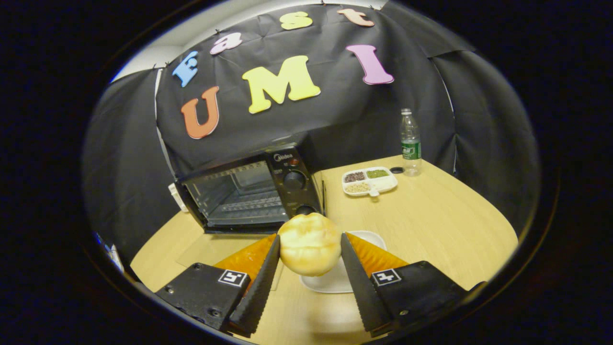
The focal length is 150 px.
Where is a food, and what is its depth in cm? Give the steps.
Location: (360, 187)
Opposite edges: (345, 189), (369, 186)
Span in pixels = sqrt((369 - 345)^2 + (189 - 186)^2) = 24 px
Physical span ≈ 7.3 cm
Distance = focal length * physical span / span in pixels = 150 * 7.3 / 24 = 45.6 cm
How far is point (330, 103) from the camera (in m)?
0.62
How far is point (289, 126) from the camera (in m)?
0.67
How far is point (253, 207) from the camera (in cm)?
40.4
